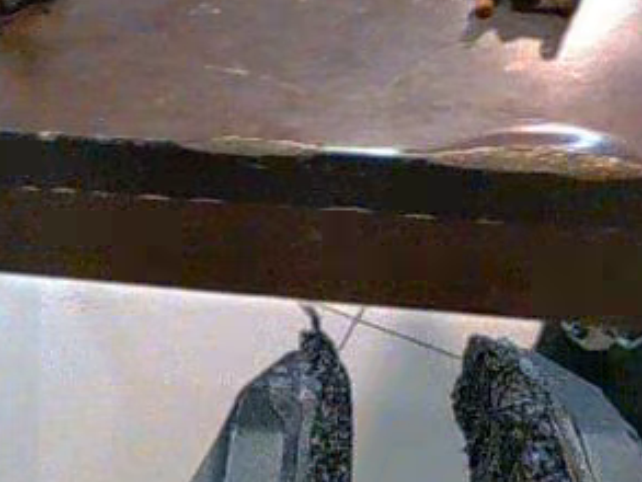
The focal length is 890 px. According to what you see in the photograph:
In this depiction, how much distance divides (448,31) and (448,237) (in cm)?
4.6

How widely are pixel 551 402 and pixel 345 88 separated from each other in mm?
111

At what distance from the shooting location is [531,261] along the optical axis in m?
0.187

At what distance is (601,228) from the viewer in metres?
0.177

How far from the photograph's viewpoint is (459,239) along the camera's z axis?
18.6 centimetres

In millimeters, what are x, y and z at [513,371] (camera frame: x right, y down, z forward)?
(21, 14, 94)

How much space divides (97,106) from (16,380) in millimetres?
876

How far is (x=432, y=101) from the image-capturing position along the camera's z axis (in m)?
0.181

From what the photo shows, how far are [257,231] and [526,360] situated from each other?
0.351 ft

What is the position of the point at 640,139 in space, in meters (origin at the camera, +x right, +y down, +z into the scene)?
(0.062, -0.020, 0.169)

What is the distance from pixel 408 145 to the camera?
174 mm

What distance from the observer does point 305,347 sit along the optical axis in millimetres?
102

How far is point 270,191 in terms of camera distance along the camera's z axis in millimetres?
185

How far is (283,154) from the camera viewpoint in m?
0.177

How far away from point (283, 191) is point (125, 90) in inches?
1.66

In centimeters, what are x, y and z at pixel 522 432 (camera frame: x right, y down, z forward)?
(2.0, 1.9, 8.4)

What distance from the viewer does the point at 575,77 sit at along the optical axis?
0.181m
